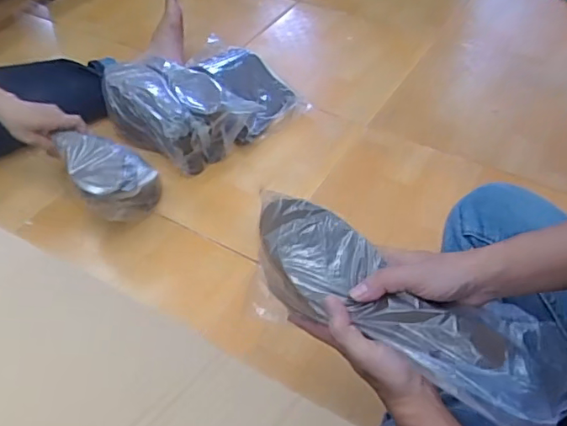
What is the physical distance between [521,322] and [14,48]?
4.609 feet

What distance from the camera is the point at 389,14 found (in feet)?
4.769

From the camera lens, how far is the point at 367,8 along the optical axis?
1.484 metres

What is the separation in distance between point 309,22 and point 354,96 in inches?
12.70

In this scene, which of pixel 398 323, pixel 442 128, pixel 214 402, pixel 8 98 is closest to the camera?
pixel 214 402

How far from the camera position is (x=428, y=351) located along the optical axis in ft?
1.495

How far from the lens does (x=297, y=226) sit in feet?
1.652

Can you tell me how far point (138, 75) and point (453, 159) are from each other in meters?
0.615

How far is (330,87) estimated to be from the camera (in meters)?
1.211

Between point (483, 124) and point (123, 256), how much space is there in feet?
2.457

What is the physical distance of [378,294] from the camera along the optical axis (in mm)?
473

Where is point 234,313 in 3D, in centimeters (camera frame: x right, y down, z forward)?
(-7.1, 14.6, 78.0)

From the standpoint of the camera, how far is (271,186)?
103.0cm

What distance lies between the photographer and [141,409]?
1.172ft

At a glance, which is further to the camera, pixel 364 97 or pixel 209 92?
pixel 364 97

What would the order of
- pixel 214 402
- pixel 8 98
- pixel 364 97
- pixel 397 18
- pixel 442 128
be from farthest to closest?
pixel 397 18, pixel 364 97, pixel 442 128, pixel 8 98, pixel 214 402

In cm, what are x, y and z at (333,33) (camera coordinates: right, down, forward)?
(12.7, -45.7, 137.3)

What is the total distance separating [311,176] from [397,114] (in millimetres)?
234

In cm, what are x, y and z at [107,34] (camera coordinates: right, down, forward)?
(-47.3, -48.0, 144.7)

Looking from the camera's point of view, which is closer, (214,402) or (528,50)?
(214,402)

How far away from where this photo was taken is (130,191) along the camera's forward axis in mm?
827

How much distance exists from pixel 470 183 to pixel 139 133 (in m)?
0.630

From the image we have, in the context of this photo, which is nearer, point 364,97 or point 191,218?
point 191,218
